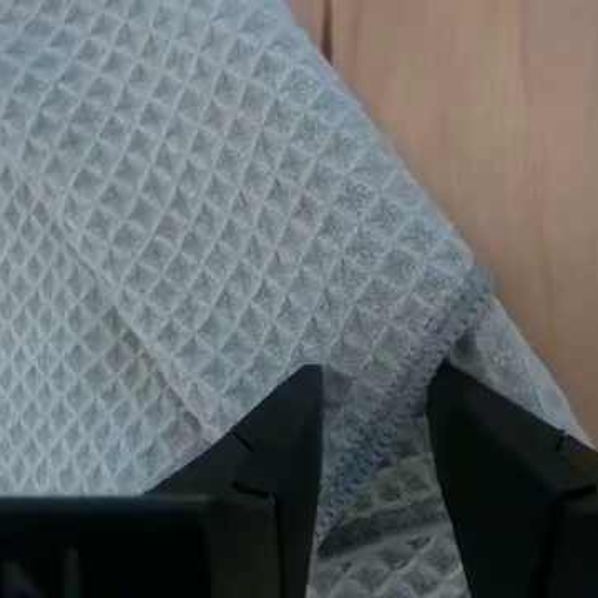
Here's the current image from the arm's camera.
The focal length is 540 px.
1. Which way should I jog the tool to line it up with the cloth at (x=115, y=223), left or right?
left
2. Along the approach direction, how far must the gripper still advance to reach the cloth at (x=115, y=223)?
2.9 cm
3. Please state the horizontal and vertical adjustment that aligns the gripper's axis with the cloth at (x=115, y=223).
left 5.9 cm, up 3.0 cm
